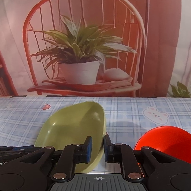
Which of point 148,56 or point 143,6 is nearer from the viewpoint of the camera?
point 143,6

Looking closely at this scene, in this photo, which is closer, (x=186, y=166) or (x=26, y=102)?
(x=186, y=166)

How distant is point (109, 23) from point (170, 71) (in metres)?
0.270

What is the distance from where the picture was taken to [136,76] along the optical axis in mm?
438

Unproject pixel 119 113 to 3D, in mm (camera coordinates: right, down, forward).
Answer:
(56, 44, 300)

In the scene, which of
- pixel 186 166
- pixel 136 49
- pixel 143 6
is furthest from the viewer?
pixel 136 49

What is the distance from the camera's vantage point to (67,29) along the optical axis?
0.352 m

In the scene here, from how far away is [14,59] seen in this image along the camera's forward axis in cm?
43.0

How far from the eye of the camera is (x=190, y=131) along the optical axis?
223mm

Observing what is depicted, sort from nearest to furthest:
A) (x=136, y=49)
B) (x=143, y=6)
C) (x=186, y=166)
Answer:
1. (x=186, y=166)
2. (x=143, y=6)
3. (x=136, y=49)

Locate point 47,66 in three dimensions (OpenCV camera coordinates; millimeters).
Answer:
(-178, -109, 442)

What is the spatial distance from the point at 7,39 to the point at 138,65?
19.70 inches

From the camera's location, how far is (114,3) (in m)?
0.288

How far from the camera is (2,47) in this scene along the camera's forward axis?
39.4cm

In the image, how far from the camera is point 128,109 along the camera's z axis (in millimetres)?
311

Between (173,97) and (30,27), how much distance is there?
601 millimetres

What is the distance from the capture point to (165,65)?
39.1 cm

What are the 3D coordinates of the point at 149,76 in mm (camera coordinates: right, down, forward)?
(195, -73, 431)

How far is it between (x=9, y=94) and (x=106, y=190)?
66.0 centimetres

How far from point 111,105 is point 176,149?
0.196m

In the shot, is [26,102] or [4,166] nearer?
[4,166]

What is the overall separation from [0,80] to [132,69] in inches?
23.49

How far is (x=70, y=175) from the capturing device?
0.054 m
